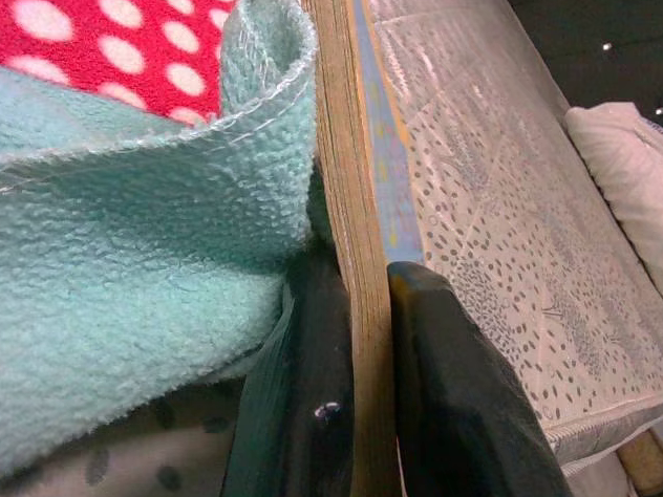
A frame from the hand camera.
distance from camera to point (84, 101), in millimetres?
131 millimetres

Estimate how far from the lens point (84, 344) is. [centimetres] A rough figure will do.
7 centimetres

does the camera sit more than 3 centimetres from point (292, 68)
yep

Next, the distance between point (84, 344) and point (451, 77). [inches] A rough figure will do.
19 inches

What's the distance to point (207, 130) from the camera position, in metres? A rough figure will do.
0.06 metres

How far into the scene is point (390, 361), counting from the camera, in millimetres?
76 millimetres

